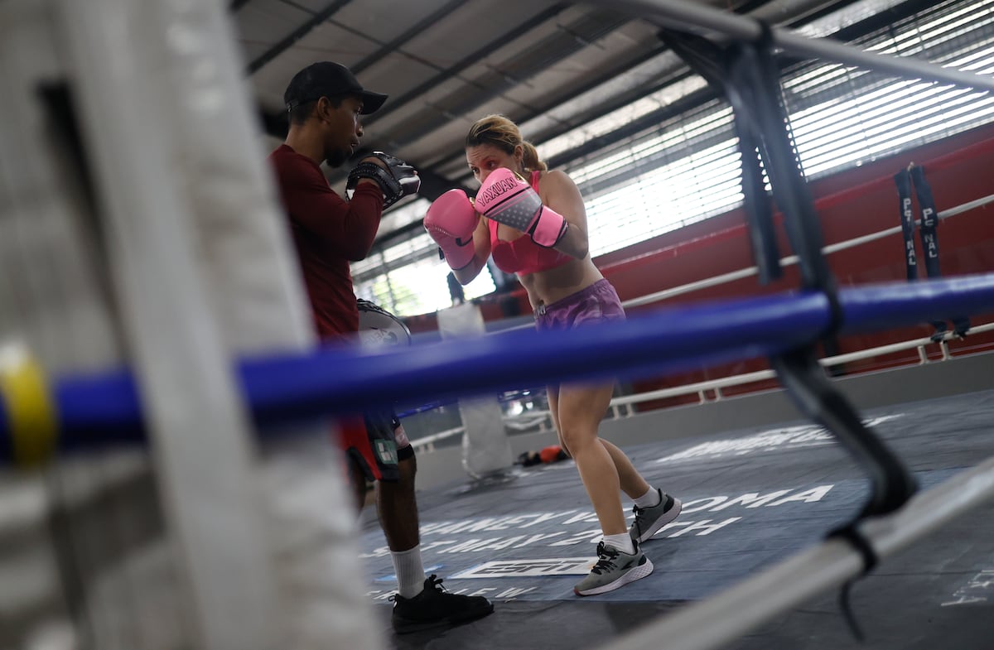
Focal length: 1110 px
For my lab report, what is the width of the black focus mitt @ (386, 178)? Tell me briefly.
It measures about 20 cm.
How long is the pink boxing glove @ (518, 208)? Tell me briefly.
Roughly 28 cm.
Okay, and how long is the black sneaker @ (436, 609)? Tell me briefly.
Best guess, 28 cm.
What depth does the camera see the woman boxer @ (560, 302) at? Tell me briefly.
345 cm, roughly.
Measure how far the pink boxing glove @ (518, 208) and the black sneaker @ (436, 609) are from each other. Tell me briefly.
Somewhere around 117 cm.
